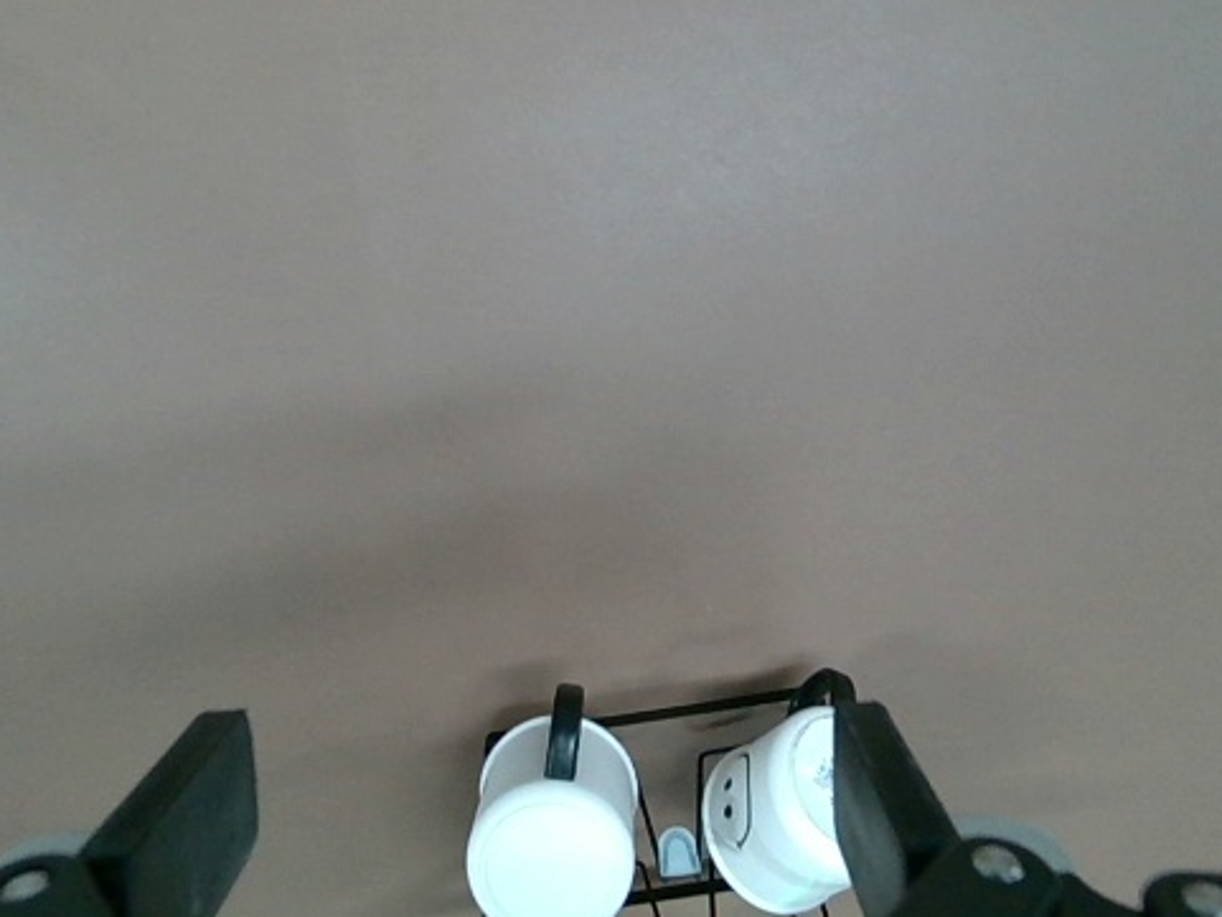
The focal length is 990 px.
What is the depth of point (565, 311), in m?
0.617
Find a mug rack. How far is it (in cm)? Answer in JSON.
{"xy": [659, 900], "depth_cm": 62.9}
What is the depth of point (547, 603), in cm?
64.1
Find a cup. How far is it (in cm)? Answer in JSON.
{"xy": [550, 836], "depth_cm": 49.6}
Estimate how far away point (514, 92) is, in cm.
59.9
